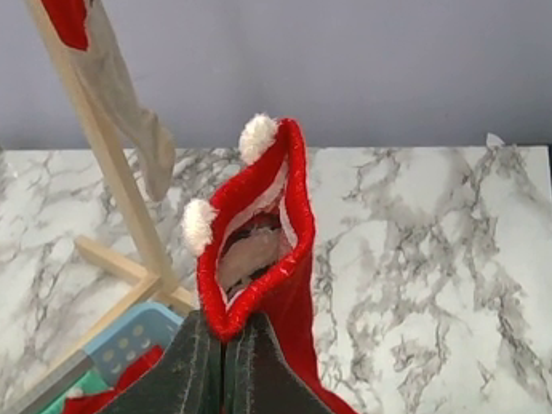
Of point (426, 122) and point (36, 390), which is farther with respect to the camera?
point (426, 122)

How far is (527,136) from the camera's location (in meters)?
0.723

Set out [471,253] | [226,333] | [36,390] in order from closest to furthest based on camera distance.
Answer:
[226,333], [36,390], [471,253]

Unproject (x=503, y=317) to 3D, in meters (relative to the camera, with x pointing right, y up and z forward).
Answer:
(0.187, -0.091, 0.515)

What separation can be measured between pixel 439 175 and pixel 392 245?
0.111 m

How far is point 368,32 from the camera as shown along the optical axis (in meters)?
0.678

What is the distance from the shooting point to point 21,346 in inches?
22.84

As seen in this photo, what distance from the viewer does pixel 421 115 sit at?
732 mm

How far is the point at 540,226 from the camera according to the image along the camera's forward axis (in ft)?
1.917

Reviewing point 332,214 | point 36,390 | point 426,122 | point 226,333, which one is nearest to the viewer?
point 226,333

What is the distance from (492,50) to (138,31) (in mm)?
391

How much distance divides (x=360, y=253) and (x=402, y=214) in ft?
0.214

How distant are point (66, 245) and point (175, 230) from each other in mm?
125

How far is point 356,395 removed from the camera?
1.583ft

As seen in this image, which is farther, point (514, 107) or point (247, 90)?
point (247, 90)

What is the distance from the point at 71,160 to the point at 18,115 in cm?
13.1

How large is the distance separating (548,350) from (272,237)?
408 millimetres

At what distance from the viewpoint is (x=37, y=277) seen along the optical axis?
2.133 ft

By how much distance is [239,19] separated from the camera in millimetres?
698

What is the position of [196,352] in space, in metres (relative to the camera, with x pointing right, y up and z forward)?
(-0.014, -0.026, 0.109)

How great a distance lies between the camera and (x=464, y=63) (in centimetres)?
67.8

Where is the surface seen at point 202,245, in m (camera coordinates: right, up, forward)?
(-0.016, -0.008, 0.135)

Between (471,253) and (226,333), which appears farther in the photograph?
(471,253)
